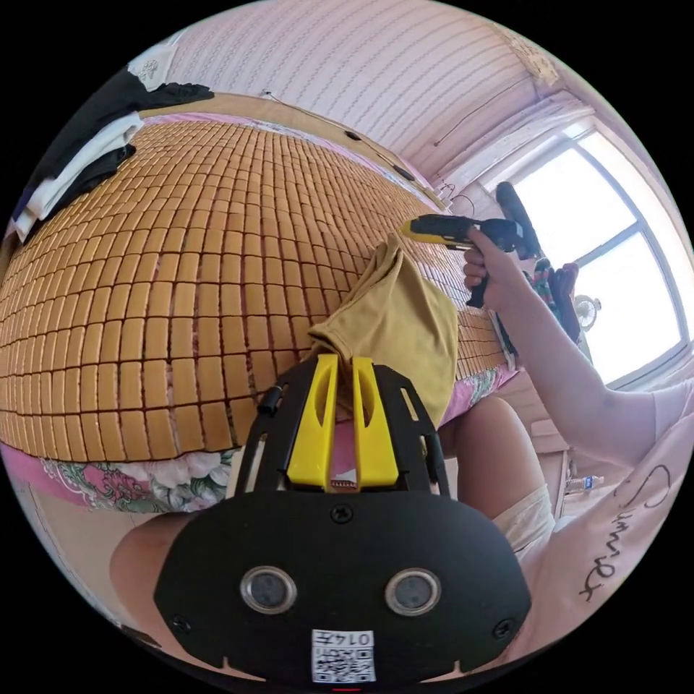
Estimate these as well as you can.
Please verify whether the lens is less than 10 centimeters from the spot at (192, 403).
No
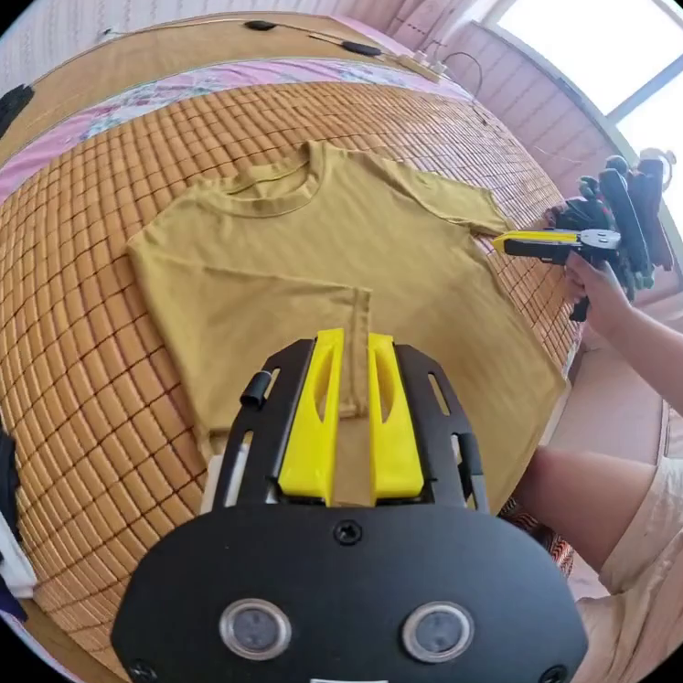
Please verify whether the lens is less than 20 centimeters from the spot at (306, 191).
No
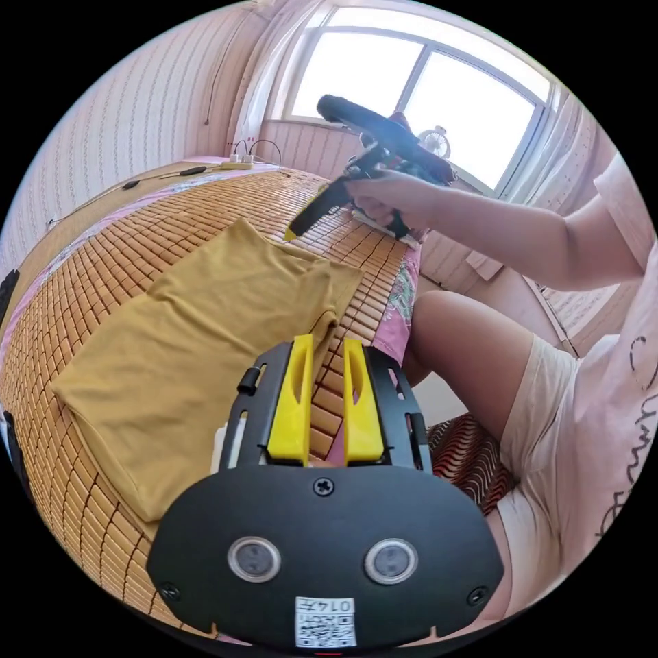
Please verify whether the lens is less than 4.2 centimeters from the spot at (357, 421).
No
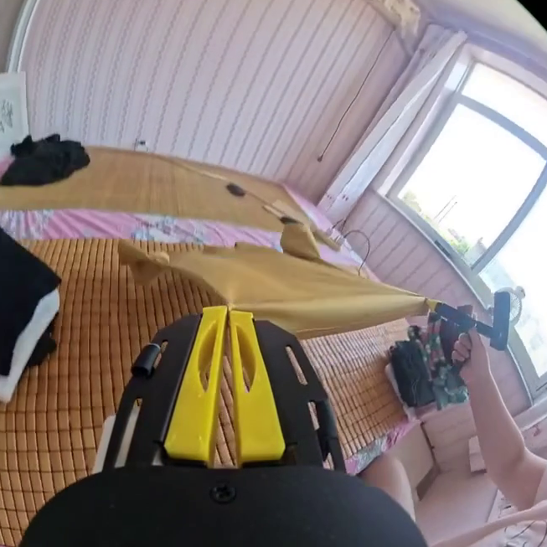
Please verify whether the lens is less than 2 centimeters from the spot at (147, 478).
No
